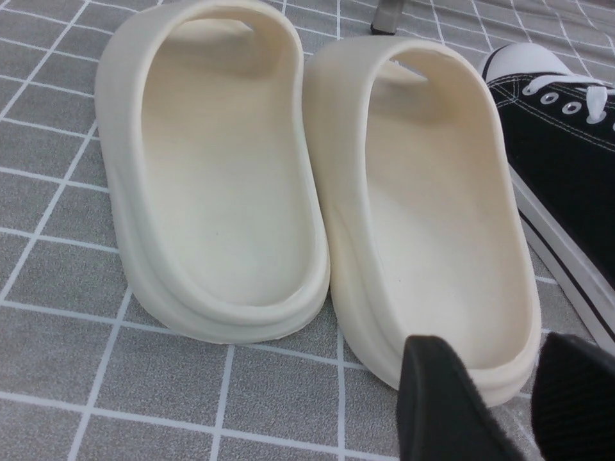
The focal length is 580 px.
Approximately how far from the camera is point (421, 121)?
33.9cm

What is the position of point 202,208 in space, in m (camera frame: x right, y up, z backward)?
(-0.049, 0.010, -0.267)

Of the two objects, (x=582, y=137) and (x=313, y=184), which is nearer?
(x=313, y=184)

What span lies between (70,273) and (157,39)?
0.381 feet

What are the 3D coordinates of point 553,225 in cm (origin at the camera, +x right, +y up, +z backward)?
(13.2, 0.2, -32.1)

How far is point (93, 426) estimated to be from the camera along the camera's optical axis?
0.203m

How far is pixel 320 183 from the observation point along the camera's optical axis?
0.297 m

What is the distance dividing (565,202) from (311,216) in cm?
14.6

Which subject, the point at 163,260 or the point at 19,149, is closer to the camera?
the point at 163,260

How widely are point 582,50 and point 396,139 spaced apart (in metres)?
0.350

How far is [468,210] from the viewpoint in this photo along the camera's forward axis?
0.312 metres

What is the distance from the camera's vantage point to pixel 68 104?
1.085ft

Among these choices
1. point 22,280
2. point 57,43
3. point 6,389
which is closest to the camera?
point 6,389

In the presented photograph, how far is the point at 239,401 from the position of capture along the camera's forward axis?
0.224 meters

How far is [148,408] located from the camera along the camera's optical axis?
0.213 m

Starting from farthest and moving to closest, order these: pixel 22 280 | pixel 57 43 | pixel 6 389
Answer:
pixel 57 43 → pixel 22 280 → pixel 6 389

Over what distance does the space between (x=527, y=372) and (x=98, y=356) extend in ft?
0.564

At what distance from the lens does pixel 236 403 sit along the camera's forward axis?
0.223 m

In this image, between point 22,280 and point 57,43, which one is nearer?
point 22,280

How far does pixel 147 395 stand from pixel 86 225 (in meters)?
0.095

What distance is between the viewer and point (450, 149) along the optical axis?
32.8cm

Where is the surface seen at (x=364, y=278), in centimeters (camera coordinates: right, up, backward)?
(2.4, -2.0, -24.8)

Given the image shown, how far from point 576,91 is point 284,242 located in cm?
20.2
